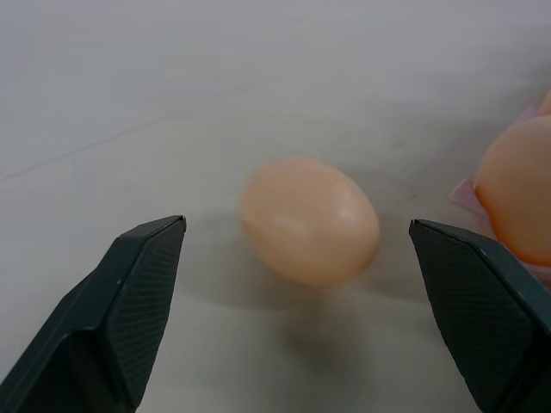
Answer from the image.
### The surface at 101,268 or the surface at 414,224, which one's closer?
surface at 101,268

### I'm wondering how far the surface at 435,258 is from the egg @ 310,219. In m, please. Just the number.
0.037

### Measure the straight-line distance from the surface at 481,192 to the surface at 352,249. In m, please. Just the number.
0.049

